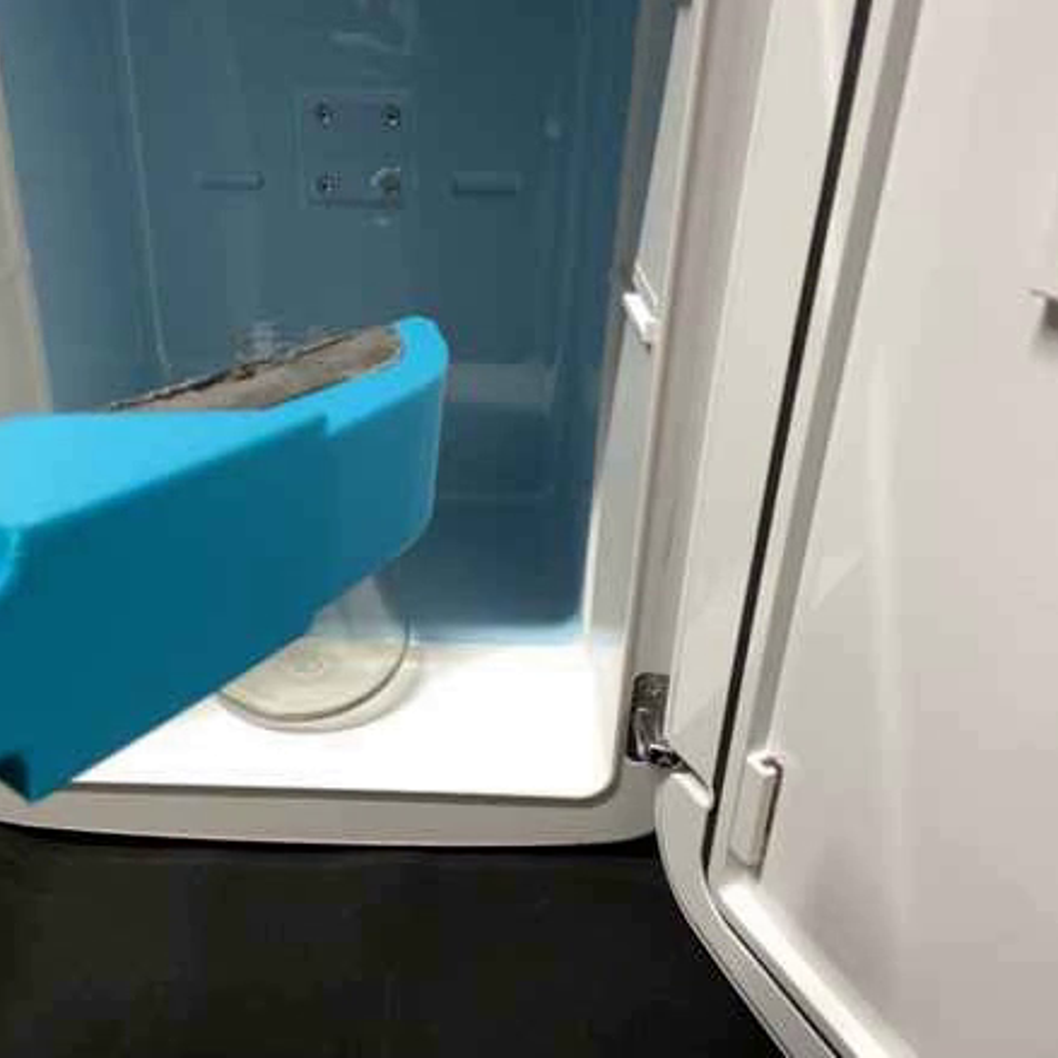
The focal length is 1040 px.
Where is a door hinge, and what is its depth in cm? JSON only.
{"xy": [649, 745], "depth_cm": 32.8}
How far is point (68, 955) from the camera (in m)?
0.34
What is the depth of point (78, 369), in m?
0.42
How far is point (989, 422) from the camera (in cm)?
20.8
